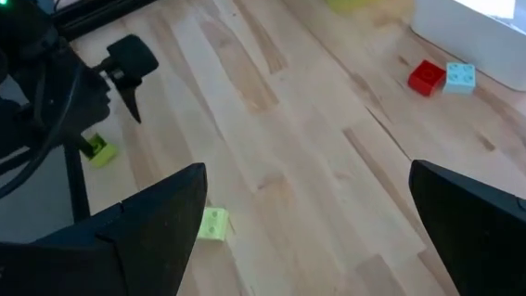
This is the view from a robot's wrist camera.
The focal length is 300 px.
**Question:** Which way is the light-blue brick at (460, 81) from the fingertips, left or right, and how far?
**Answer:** right by 8 in

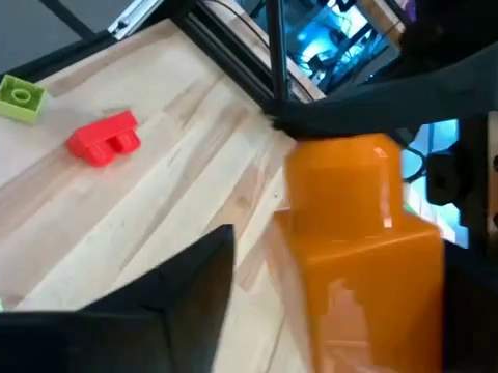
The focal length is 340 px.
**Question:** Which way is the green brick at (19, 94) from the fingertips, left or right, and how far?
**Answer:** left by 10 in

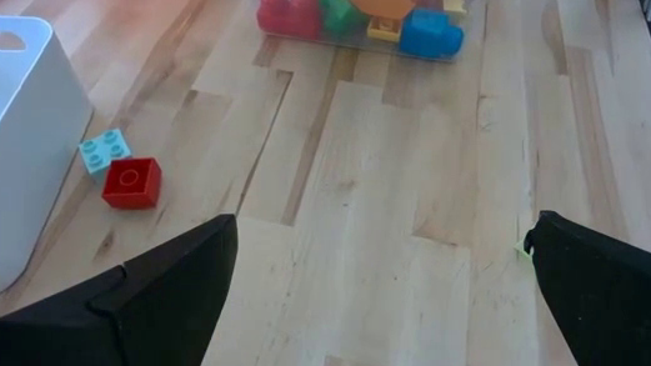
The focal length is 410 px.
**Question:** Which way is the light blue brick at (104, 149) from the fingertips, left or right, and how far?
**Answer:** left by 8 in

